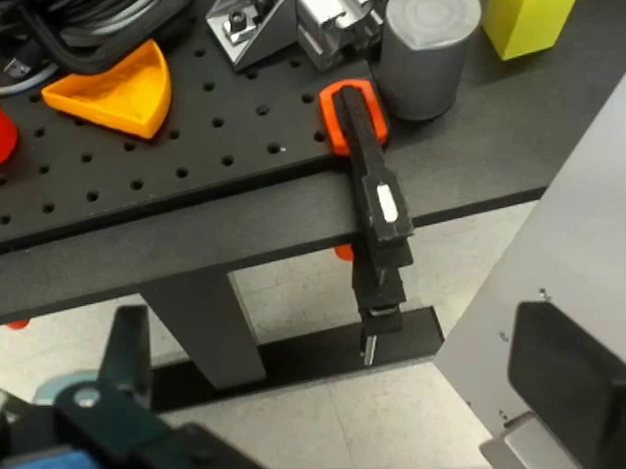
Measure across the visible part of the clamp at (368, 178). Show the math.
Real size ≈ 14.9 cm
Opposite edges: (351, 79), (394, 330)
Size in pixels = sqrt((394 - 351)^2 + (330 - 79)^2) = 255 px
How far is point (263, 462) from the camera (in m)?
1.04
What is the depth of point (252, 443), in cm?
105.0
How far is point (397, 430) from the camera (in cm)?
102.3
